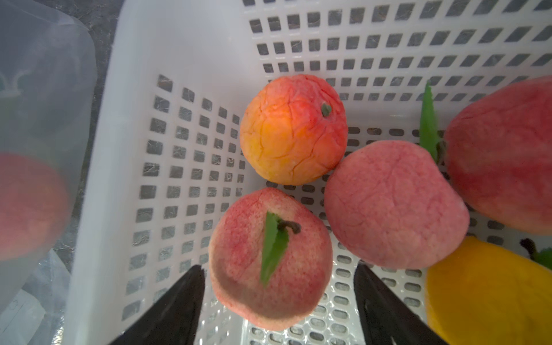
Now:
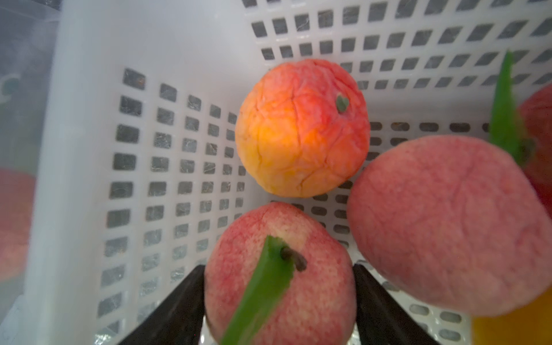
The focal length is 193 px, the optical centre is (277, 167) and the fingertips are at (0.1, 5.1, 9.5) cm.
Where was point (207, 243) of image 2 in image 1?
[212, 223]
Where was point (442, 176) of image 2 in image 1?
[381, 166]
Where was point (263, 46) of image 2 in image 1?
[264, 62]
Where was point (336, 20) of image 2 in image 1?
[322, 46]
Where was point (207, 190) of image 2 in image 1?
[213, 178]
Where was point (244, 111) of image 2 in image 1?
[250, 112]
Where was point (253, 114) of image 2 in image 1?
[258, 114]
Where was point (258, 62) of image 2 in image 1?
[260, 74]
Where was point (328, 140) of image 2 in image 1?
[314, 136]
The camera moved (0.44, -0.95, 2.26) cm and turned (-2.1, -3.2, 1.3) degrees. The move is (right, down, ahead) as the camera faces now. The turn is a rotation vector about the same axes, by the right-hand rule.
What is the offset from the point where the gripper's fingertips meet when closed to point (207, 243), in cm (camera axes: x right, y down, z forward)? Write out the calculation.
Same point in image 1: (212, 223)
Lens distortion: small
Without the rotation = (212, 223) rotated by (2.1, 3.2, -1.3) degrees = (226, 216)
Disparity in y = 216 - 243 = -27 px
Pixels from centre = 216 - 167 = 49 px
Depth = (focal length × move down - pixels from centre × move ahead) / disparity = (193 × (-0.95) - 49 × 2.26) / (-27) = (-183.35 - 110.74) / (-27) = -294.09 / (-27) = 10.9 cm
Right of the camera ≈ -4.0 cm
Down from the camera ≈ 4.0 cm
From the fingertips = (right, down, depth) - fingertips = (-4.0, 4.0, 10.9) - (0.1, 5.1, 9.5) = (-4.1, -1.1, 1.4) cm
If I closed now, would that point be between the fingertips? no
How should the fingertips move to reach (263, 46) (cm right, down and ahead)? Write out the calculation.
Same point in image 1: (264, 62)
Lens distortion: small
Without the rotation = (264, 62) rotated by (2.1, 3.2, -1.3) degrees = (272, 53)
Disparity in x = 272 - 263 = 9 px, too small to triangulate
Depth by eye ≈ 10.5 cm
Right of the camera ≈ -0.8 cm
Down from the camera ≈ -6.1 cm
From the fingertips = (right, down, depth) - fingertips = (-0.8, -6.1, 10.5) - (0.1, 5.1, 9.5) = (-0.9, -11.2, 1.0) cm
If I closed now, would that point be between the fingertips? no
